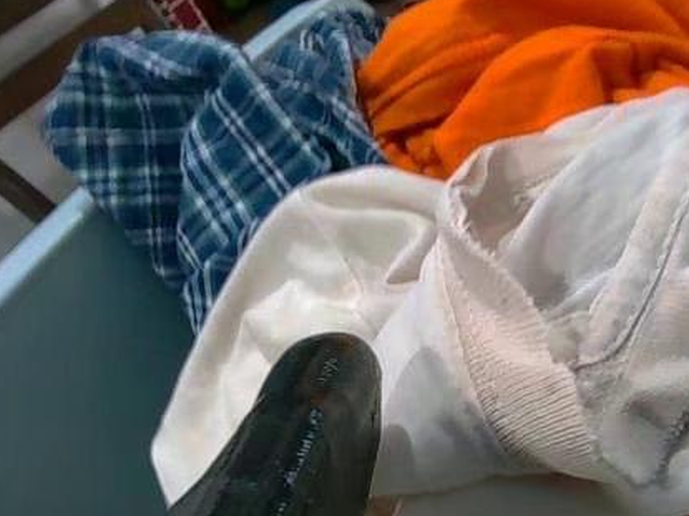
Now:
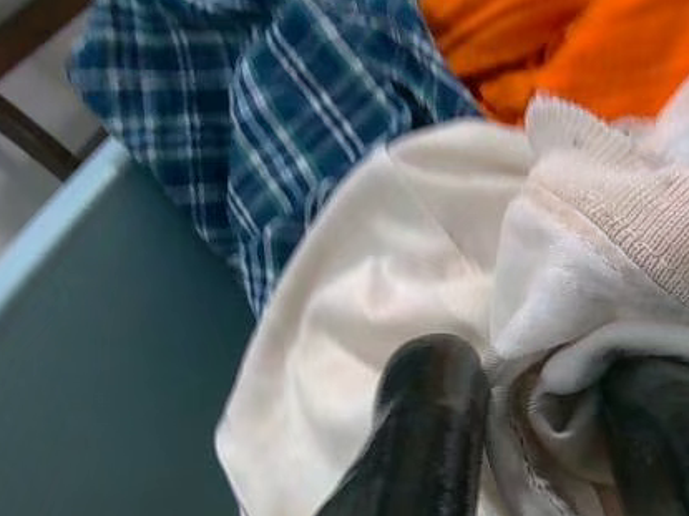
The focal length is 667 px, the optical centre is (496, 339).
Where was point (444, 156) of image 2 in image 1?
[344, 194]
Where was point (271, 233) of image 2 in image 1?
[210, 265]
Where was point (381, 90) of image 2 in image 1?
[306, 143]
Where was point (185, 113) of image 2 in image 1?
[145, 165]
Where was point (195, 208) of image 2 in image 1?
[152, 248]
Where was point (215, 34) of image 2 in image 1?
[174, 97]
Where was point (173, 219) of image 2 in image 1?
[132, 259]
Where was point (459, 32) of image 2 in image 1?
[388, 94]
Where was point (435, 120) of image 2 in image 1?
[350, 167]
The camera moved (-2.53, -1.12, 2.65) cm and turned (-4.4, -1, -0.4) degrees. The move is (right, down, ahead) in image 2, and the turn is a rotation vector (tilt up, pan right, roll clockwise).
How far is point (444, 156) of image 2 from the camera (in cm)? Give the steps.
In image 1: (344, 194)
Lens distortion: small
Without the rotation = (344, 194) rotated by (4.4, 1, 0.4) degrees = (355, 139)
Parallax in x = 355 − 444 = -89 px
Pixels from centre = 355 − 496 = -141 px
Depth = (focal length × move right − pixels from centre × move ahead) ÷ parallax = (667 × (-2.53) − (-141) × 2.65) ÷ (-89) = (-1687.51 − (-373.65)) ÷ (-89) = -1313.86 ÷ (-89) = 14.8 cm
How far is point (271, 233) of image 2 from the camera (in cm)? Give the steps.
In image 1: (210, 265)
Lens distortion: small
Without the rotation = (210, 265) rotated by (4.4, 1, 0.4) degrees = (221, 211)
Parallax in x = 221 − 271 = -50 px
Pixels from centre = 221 − 496 = -275 px
Depth = (focal length × move right − pixels from centre × move ahead) ÷ parallax = (667 × (-2.53) − (-275) × 2.65) ÷ (-50) = (-1687.51 − (-728.75)) ÷ (-50) = -958.76 ÷ (-50) = 19.2 cm
